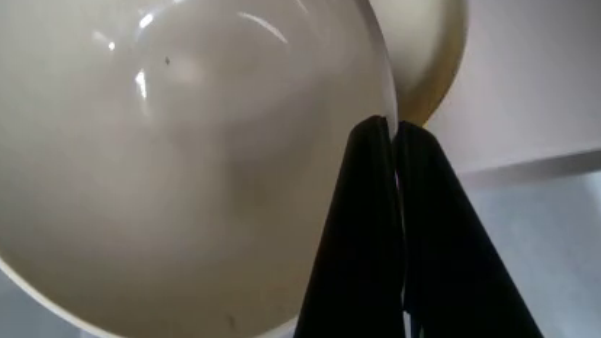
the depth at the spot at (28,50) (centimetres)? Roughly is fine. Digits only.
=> 18
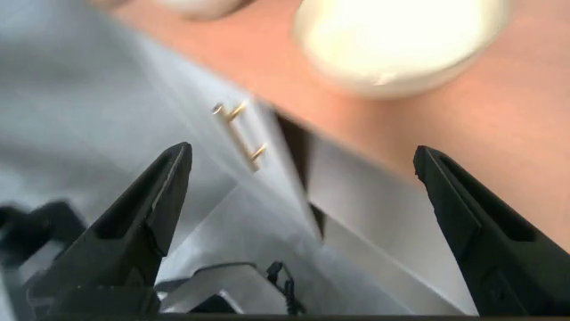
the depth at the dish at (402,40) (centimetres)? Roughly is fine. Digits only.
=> 22
